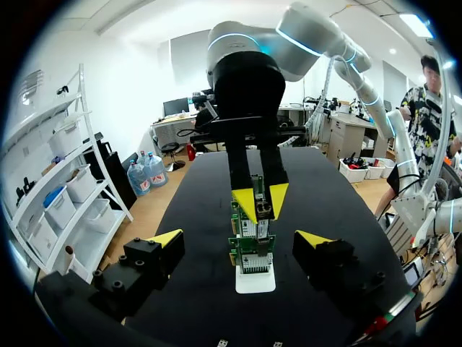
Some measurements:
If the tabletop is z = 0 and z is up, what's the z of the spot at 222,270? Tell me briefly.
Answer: Relative to the tabletop, the height of the spot at 222,270 is 0.0 inches.
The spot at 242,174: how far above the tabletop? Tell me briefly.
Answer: The spot at 242,174 is 9.2 inches above the tabletop.
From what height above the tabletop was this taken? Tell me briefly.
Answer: The camera is 12.7 inches above the tabletop.
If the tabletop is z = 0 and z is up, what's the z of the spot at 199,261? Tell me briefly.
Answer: Relative to the tabletop, the height of the spot at 199,261 is 0.0 inches.
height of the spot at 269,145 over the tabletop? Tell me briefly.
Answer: Relative to the tabletop, the height of the spot at 269,145 is 10.1 inches.
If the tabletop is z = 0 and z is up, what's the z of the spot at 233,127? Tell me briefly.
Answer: The spot at 233,127 is 11.1 inches above the tabletop.
